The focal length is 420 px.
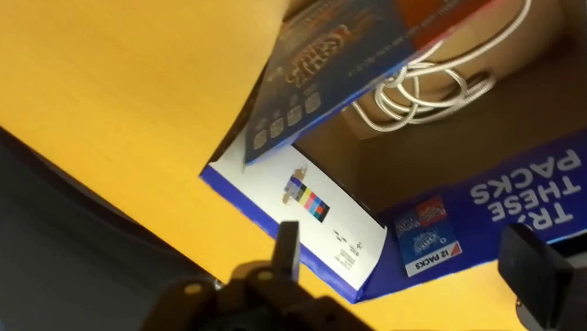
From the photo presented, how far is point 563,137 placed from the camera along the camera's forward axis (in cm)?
30.4

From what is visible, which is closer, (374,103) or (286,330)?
(286,330)

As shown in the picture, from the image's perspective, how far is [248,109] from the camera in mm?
304

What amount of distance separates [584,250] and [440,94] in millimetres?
257

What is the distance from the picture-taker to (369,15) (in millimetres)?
259

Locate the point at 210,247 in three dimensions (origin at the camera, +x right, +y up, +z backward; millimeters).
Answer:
(-126, -125, -642)

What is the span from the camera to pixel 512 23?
386 mm

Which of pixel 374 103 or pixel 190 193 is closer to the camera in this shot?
pixel 374 103

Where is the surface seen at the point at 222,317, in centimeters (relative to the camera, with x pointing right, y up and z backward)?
(-1.9, -4.0, -11.0)

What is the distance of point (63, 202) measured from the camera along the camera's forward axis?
27.16 inches

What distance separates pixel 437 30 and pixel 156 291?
0.606 m

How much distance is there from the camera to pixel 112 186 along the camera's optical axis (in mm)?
601

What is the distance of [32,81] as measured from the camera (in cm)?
52.3

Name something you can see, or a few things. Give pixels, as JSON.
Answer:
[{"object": "white ropes", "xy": [407, 73]}]

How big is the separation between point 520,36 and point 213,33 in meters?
0.309

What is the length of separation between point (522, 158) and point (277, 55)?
0.691 ft

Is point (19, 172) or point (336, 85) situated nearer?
point (336, 85)

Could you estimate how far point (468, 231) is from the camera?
299 millimetres
